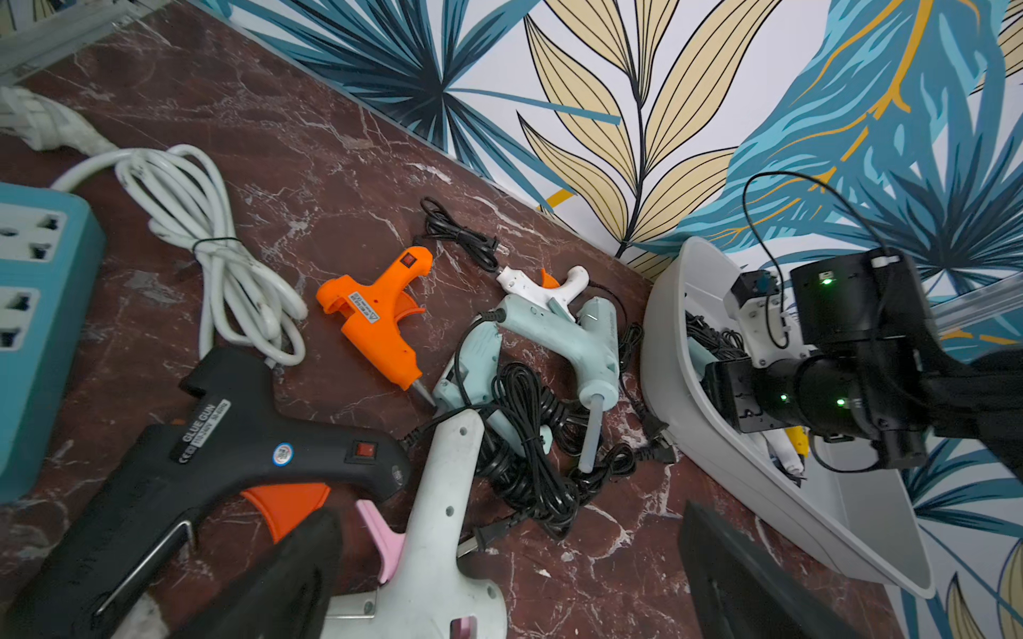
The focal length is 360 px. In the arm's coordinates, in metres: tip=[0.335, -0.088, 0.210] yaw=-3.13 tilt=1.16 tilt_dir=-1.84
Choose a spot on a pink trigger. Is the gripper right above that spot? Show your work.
Pink trigger: at (388, 545)
Going straight down, the gripper lands at: (345, 558)
Gap right in the picture ≈ 0.018 m
Gap up in the picture ≈ 0.007 m
Picture right, in the arm's axes = (cos(yaw), sin(yaw)) = (cos(-3.13), sin(-3.13)) = (-1.000, -0.012)
Picture up, in the arm's axes = (-sin(yaw), cos(yaw)) = (0.012, -1.000)
Move = gap right × picture right + gap up × picture up = 0.018 × (-1.000, -0.012) + 0.007 × (0.012, -1.000) = (-0.018, -0.007) m
Target = tip + move = (0.335, -0.088) + (-0.018, -0.007) = (0.317, -0.095) m
Length of the move = √((-0.018)² + (-0.007)²) = 0.019 m
Lined up (within 0.02 m)? 0.019 < 0.02, so yes
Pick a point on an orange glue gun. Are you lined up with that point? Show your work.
Orange glue gun: at (376, 321)
Going straight down, the gripper lands at: (345, 558)
Gap right in the picture ≈ -0.020 m, ignoring height (the point only appears right of the landing spot because of the viewpoint)
Gap up in the picture ≈ 0.151 m
Picture right, in the arm's axes = (cos(yaw), sin(yaw)) = (cos(-3.13), sin(-3.13)) = (-1.000, -0.012)
Picture up, in the arm's axes = (-sin(yaw), cos(yaw)) = (0.012, -1.000)
Move = gap right × picture right + gap up × picture up = -0.020 × (-1.000, -0.012) + 0.151 × (0.012, -1.000) = (0.022, -0.151) m
Target = tip + move = (0.335, -0.088) + (0.022, -0.151) = (0.357, -0.239) m
Length of the move = √(0.022² + (-0.151)²) = 0.153 m
Lined up (within 0.02 m)? 0.153 ≥ 0.02, so no
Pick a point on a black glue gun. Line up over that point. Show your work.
Black glue gun: at (232, 442)
Going straight down, the gripper lands at: (345, 558)
Gap right in the picture ≈ -0.079 m
Gap up in the picture ≈ 0.048 m
Picture right, in the arm's axes = (cos(yaw), sin(yaw)) = (cos(-3.13), sin(-3.13)) = (-1.000, -0.012)
Picture up, in the arm's axes = (-sin(yaw), cos(yaw)) = (0.012, -1.000)
Move = gap right × picture right + gap up × picture up = -0.079 × (-1.000, -0.012) + 0.048 × (0.012, -1.000) = (0.080, -0.047) m
Target = tip + move = (0.335, -0.088) + (0.080, -0.047) = (0.415, -0.135) m
Length of the move = √(0.080² + (-0.047)²) = 0.093 m
Already lined up (within 0.02 m)? 0.093 ≥ 0.02, so no
